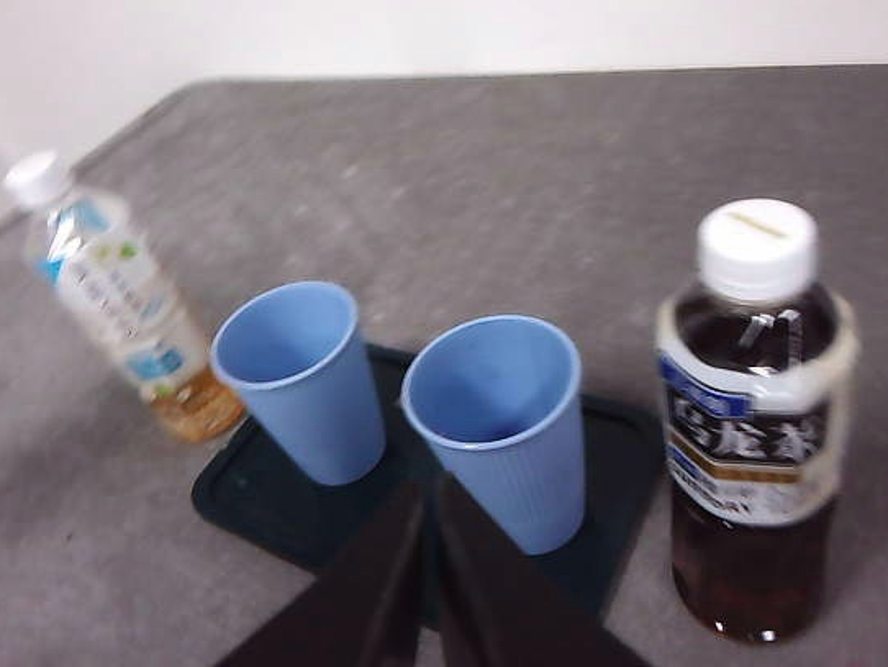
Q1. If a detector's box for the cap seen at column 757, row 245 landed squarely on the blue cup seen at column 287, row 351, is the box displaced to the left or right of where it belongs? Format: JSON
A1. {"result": "left"}

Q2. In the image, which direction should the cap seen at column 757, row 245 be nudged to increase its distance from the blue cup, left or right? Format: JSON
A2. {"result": "right"}

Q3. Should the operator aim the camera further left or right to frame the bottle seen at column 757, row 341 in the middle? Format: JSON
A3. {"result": "right"}

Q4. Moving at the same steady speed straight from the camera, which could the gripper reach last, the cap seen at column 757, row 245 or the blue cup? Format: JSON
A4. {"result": "the blue cup"}

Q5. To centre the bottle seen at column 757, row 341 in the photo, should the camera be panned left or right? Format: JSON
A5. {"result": "right"}

